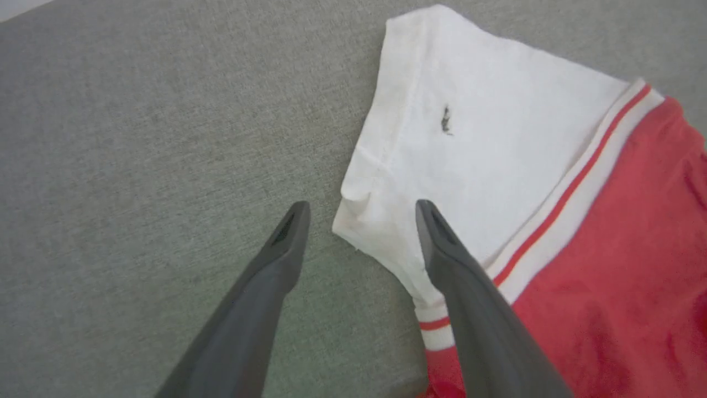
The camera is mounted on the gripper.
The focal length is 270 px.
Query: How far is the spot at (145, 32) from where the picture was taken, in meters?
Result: That's 0.118 meters.
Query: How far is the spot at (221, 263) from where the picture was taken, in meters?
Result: That's 0.112 meters.
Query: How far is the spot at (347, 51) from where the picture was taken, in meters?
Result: That's 0.132 meters.
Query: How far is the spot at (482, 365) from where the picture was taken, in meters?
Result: That's 0.055 meters.
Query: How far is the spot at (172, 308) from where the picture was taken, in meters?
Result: That's 0.108 meters.
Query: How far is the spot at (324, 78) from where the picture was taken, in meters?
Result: That's 0.128 meters.
